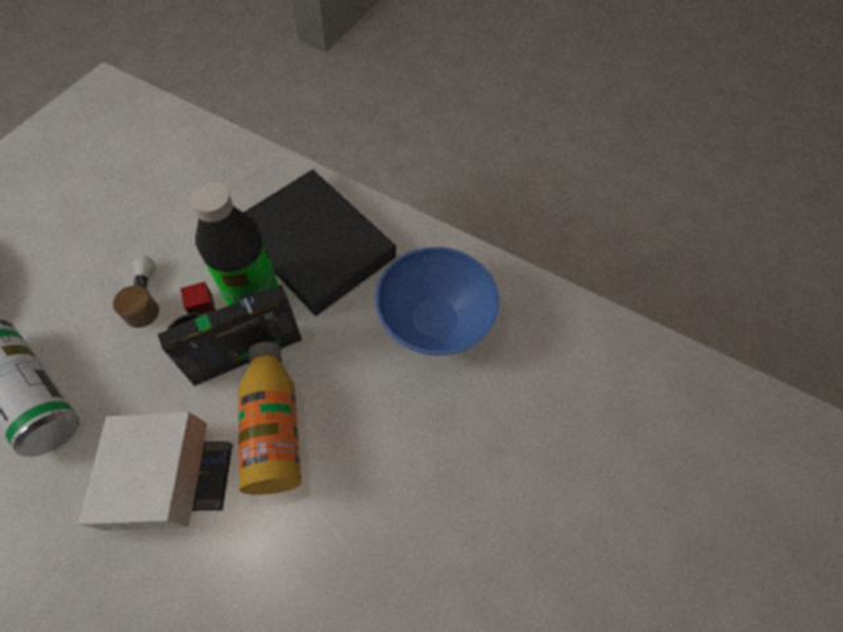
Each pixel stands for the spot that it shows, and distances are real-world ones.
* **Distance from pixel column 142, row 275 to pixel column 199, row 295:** 0.072 m
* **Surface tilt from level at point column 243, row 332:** 90 degrees
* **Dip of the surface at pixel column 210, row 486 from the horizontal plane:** 0 degrees
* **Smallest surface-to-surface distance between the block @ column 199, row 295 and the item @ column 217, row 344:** 0.053 m
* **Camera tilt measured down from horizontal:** 61 degrees
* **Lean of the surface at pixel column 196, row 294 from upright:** 90 degrees
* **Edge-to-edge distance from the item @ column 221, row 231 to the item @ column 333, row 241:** 0.007 m
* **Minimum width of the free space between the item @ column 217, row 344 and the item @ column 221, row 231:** 0.019 m
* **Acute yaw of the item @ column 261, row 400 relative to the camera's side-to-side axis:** 80 degrees
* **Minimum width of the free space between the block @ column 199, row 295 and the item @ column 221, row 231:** 0.015 m
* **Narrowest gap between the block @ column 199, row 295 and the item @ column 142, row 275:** 0.041 m
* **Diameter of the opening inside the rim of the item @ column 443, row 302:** 0.115 m
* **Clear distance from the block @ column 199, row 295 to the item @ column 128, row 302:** 0.029 m
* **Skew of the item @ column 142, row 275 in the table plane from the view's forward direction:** 6 degrees
